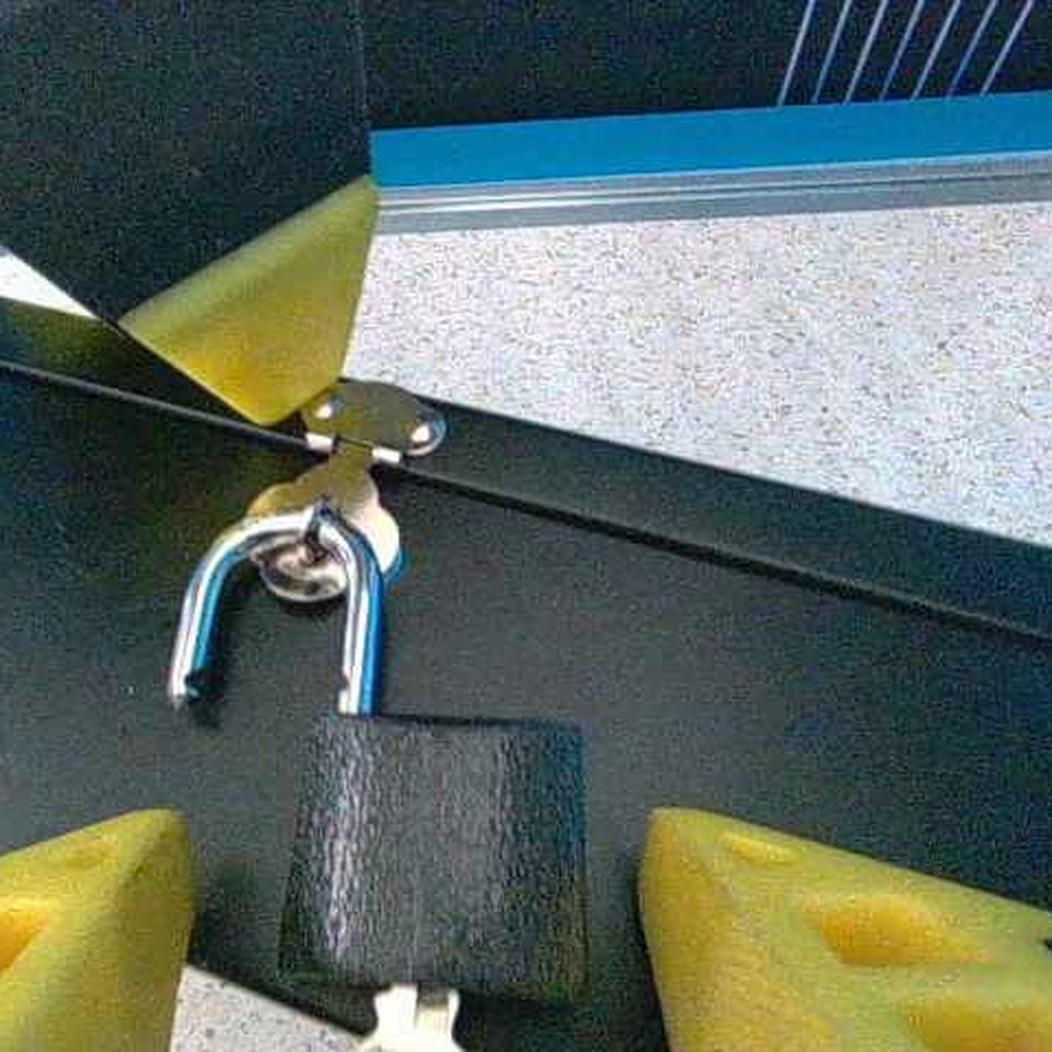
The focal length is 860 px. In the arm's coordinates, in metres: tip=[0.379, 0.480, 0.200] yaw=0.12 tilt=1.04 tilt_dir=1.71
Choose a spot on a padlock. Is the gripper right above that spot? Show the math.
Padlock: at (435, 858)
Going straight down, the gripper lands at: (414, 853)
Error right in the picture ≈ 0.002 m
Error up in the picture ≈ -0.002 m
Picture right, in the arm's axes = (cos(yaw), sin(yaw)) = (cos(0.12), sin(0.12)) = (0.993, 0.120)
Picture up, in the arm's axes = (-sin(yaw), cos(yaw)) = (-0.120, 0.993)
Move = error right × picture right + error up × picture up = 0.002 × (0.993, 0.120) + (-0.002) × (-0.120, 0.993) = (0.002, -0.002) m
New position = tip + move = (0.379, 0.480) + (0.002, -0.002) = (0.381, 0.478) m
Distance to move = √(0.002² + (-0.002)²) = 0.003 m
Lined up (within 0.02 m)? 0.003 < 0.02, so yes
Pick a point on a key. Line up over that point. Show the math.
Key: at (410, 1015)
Going straight down, the gripper lands at: (414, 853)
Error right in the picture ≈ -0.001 m
Error up in the picture ≈ -0.016 m
Picture right, in the arm's axes = (cos(yaw), sin(yaw)) = (cos(0.12), sin(0.12)) = (0.993, 0.120)
Picture up, in the arm's axes = (-sin(yaw), cos(yaw)) = (-0.120, 0.993)
Move = error right × picture right + error up × picture up = -0.001 × (0.993, 0.120) + (-0.016) × (-0.120, 0.993) = (0.001, -0.016) m
New position = tip + move = (0.379, 0.480) + (0.001, -0.016) = (0.380, 0.464) m
Distance to move = √(0.001² + (-0.016)²) = 0.016 m
Lined up already (within 0.02 m)? 0.016 < 0.02, so yes
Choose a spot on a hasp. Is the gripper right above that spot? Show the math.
Hasp: at (373, 417)
Going straight down, the gripper lands at: (414, 853)
Error right in the picture ≈ -0.006 m
Error up in the picture ≈ 0.064 m
Picture right, in the arm's axes = (cos(yaw), sin(yaw)) = (cos(0.12), sin(0.12)) = (0.993, 0.120)
Picture up, in the arm's axes = (-sin(yaw), cos(yaw)) = (-0.120, 0.993)
Move = error right × picture right + error up × picture up = -0.006 × (0.993, 0.120) + 0.064 × (-0.120, 0.993) = (-0.014, 0.063) m
New position = tip + move = (0.379, 0.480) + (-0.014, 0.063) = (0.365, 0.543) m
Distance to move = √((-0.014)² + 0.063²) = 0.065 m
Lined up (within 0.02 m)? 0.065 ≥ 0.02, so no
